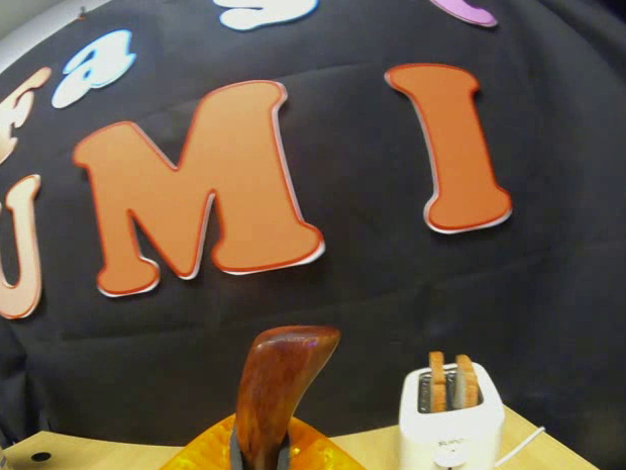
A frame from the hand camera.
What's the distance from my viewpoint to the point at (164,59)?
roughly 470 mm
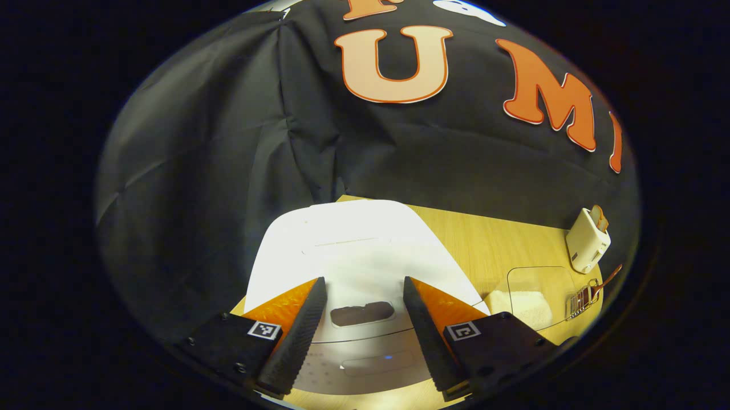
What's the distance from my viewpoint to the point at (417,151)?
roughly 409 mm
